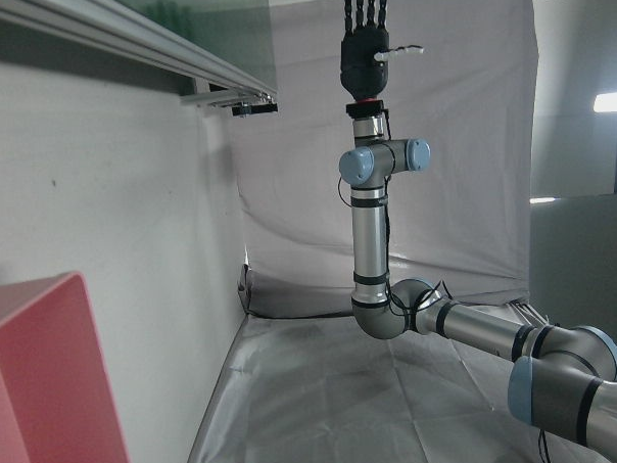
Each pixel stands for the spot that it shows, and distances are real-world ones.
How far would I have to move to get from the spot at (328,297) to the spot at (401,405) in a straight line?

0.53 meters

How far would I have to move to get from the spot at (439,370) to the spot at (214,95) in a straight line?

0.86 meters

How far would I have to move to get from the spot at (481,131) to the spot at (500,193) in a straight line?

0.21 meters

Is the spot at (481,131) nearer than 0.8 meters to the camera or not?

no

